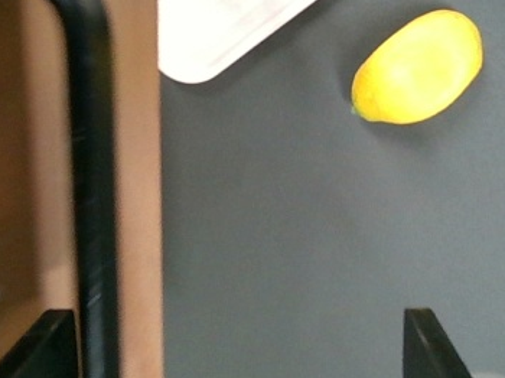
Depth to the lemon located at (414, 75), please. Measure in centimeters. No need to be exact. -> About 32 centimeters.
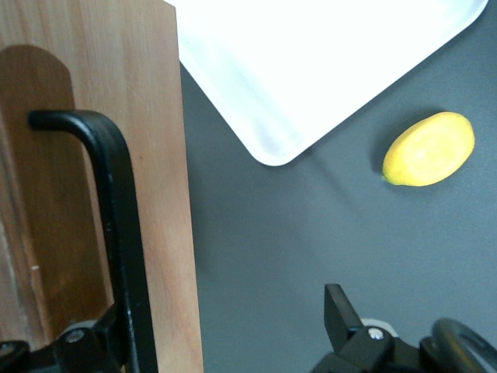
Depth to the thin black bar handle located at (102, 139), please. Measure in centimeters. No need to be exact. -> About 10 centimeters.
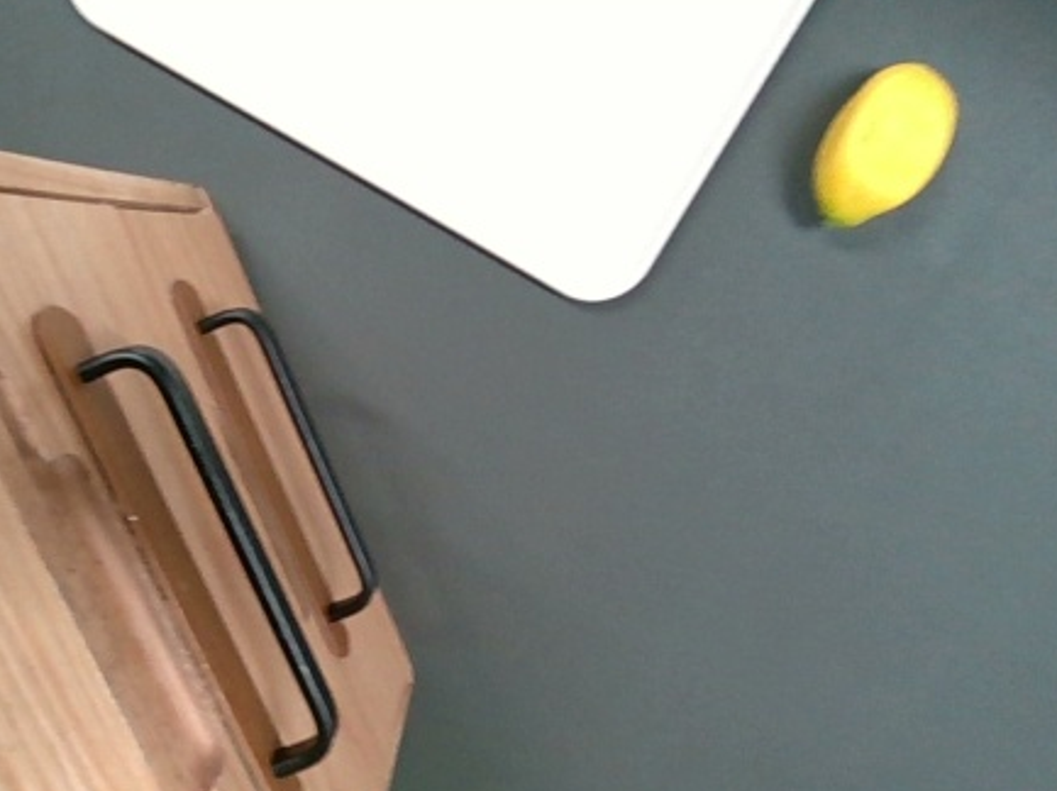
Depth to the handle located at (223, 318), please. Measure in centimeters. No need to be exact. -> About 46 centimeters.
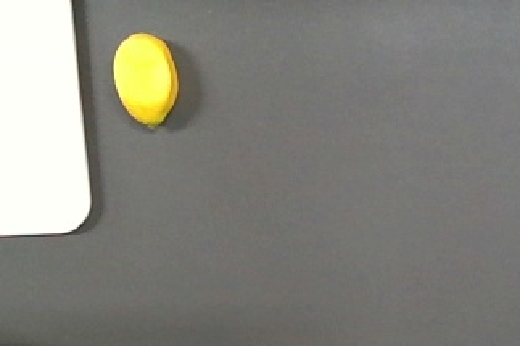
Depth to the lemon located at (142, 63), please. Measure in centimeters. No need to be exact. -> About 57 centimeters.
